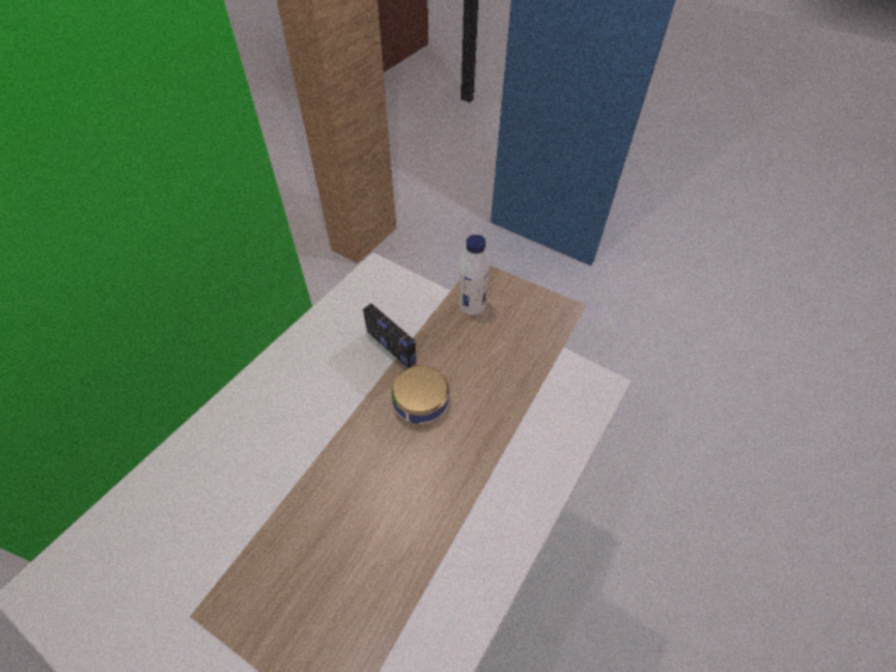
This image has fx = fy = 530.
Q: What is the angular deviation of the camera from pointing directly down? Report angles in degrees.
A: 38°
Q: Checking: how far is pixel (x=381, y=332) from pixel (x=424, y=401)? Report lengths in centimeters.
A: 14 cm
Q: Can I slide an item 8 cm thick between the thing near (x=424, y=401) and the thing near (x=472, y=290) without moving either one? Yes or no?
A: yes
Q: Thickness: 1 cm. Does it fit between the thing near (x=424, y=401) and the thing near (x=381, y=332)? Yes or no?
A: yes
